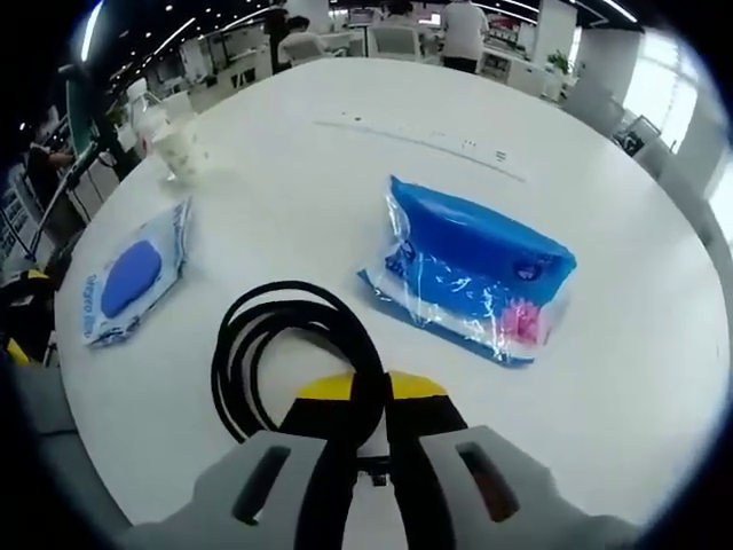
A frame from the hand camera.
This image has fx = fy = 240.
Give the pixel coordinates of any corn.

I can't tell, because I don't see any corn.

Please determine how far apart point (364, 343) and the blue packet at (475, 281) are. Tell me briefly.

A straight line from point (364, 343) to the blue packet at (475, 281) would be 8.3 centimetres long.

